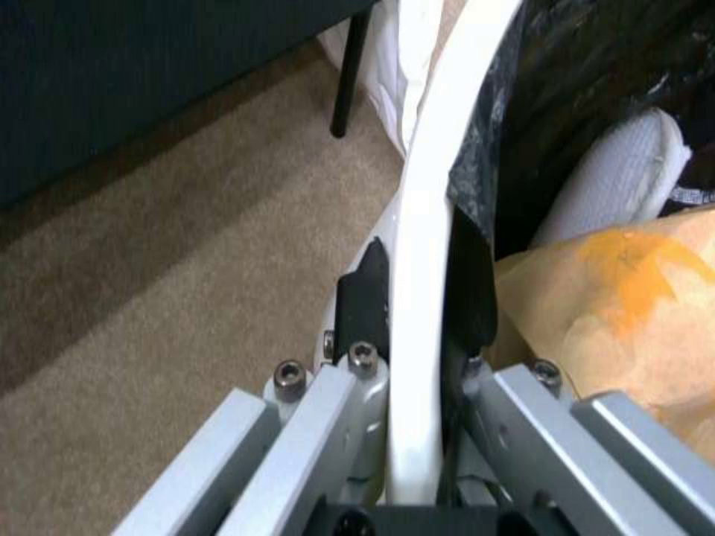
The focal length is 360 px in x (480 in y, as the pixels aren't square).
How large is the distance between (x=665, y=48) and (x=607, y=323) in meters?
0.104

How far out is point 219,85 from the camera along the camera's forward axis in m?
0.331

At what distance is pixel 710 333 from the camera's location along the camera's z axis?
0.118 metres

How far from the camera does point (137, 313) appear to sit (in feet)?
1.421

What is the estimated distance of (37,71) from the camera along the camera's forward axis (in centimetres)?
21.8

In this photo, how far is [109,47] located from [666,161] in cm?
32.9

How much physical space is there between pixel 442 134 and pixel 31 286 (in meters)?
0.512

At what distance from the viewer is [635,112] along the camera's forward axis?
0.180 meters

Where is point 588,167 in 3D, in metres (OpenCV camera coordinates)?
(0.122, -0.040, 0.190)

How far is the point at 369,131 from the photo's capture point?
0.653 metres

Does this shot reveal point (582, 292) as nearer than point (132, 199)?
Yes

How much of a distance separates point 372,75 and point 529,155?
479mm

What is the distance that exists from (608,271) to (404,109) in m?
0.444

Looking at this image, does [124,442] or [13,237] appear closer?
[124,442]

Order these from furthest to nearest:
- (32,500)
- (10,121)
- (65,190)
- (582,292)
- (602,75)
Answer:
(65,190) > (32,500) > (10,121) > (602,75) > (582,292)

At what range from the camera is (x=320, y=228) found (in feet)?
1.794

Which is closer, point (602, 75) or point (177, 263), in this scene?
point (602, 75)

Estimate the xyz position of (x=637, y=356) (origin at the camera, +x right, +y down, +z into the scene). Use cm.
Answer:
(9.5, 2.3, 12.2)

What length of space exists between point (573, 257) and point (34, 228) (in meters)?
0.562

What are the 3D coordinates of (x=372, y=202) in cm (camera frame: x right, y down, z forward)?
(2.5, -8.0, 59.4)

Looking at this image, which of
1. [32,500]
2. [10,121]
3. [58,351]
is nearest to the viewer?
[10,121]

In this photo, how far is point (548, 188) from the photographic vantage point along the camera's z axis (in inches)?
7.94

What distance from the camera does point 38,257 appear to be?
425 millimetres
